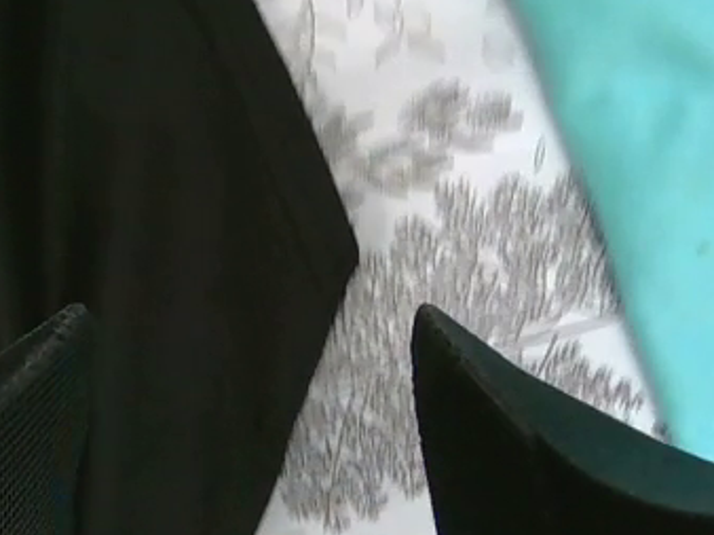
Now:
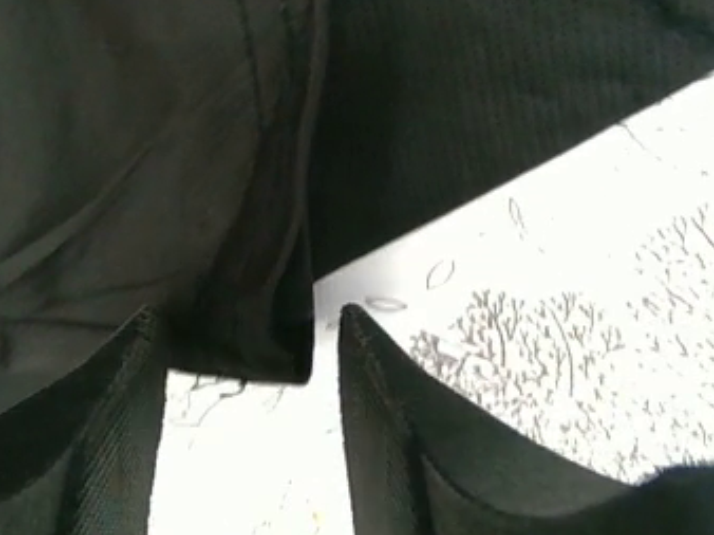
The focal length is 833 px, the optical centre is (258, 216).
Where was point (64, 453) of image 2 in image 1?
on the gripper
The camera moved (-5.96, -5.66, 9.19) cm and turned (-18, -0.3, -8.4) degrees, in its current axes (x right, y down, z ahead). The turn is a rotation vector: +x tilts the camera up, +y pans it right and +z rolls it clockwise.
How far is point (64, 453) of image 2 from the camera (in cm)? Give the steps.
Same point in image 1: it moves with the camera, so can't triangulate
Depth by eye ≈ 8.2 cm
